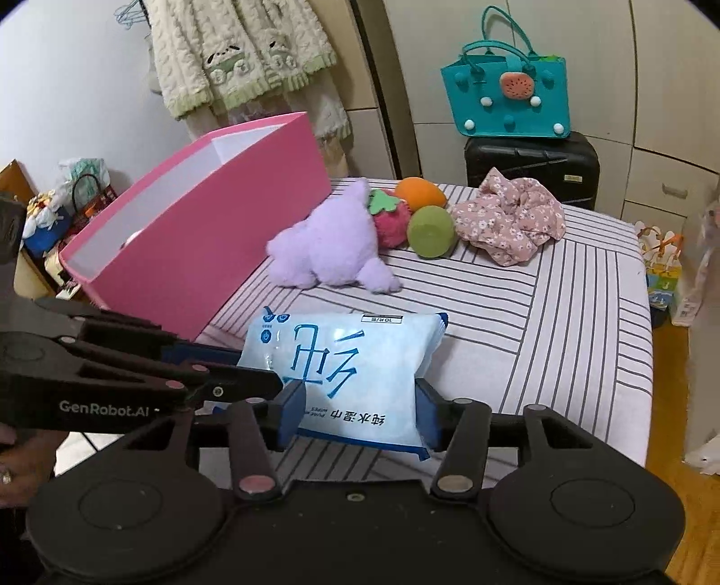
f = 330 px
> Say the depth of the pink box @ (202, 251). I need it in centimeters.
27.0 centimeters
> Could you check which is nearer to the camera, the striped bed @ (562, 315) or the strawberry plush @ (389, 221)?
the striped bed
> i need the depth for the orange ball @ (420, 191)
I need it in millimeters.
299 millimeters
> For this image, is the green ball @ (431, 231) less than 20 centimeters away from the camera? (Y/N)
N
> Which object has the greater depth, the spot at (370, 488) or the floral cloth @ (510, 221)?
the floral cloth @ (510, 221)
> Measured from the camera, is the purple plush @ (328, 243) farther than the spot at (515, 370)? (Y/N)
Y
